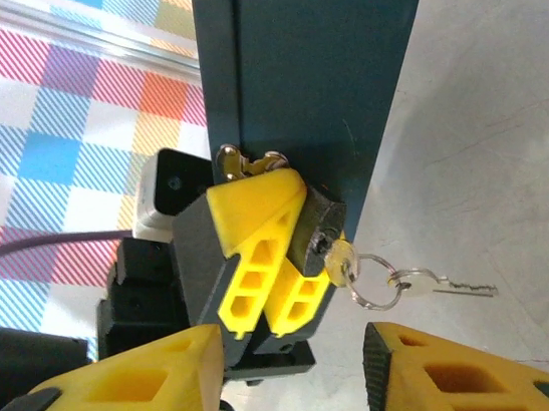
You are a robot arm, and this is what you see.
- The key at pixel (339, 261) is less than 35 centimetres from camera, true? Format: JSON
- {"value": true}
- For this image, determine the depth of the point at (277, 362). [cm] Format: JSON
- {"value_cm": 18.0}
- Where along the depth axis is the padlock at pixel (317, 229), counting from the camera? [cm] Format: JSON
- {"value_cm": 14.1}
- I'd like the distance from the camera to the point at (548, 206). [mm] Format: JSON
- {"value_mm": 172}
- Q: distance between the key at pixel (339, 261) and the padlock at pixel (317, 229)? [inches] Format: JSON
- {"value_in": 0.6}
